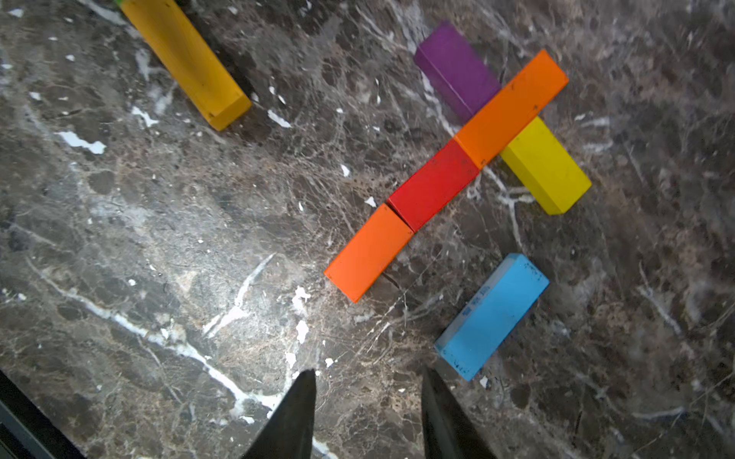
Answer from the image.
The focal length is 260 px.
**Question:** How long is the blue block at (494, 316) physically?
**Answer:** 8.7 cm

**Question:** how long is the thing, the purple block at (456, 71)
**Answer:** 5.9 cm

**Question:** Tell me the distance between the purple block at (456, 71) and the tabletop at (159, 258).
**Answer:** 24.0 cm

